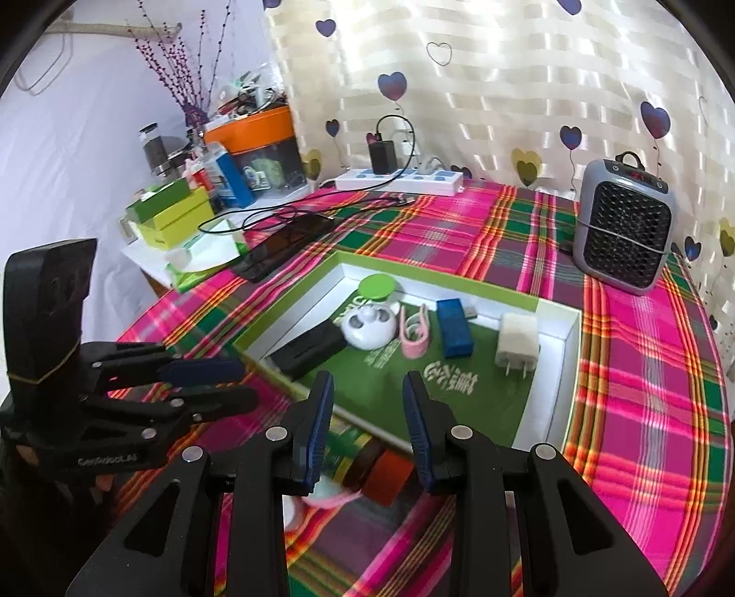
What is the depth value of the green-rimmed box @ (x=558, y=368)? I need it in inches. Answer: 7.0 inches
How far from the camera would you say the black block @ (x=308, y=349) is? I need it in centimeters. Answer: 21.4 centimeters
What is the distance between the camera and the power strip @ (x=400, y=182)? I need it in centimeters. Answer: 47.7 centimeters
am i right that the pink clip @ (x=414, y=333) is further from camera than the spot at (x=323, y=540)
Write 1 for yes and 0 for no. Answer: 1
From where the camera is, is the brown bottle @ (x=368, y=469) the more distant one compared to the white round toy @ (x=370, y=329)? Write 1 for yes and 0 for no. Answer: 0
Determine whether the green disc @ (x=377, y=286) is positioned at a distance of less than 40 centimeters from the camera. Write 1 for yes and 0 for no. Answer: 1
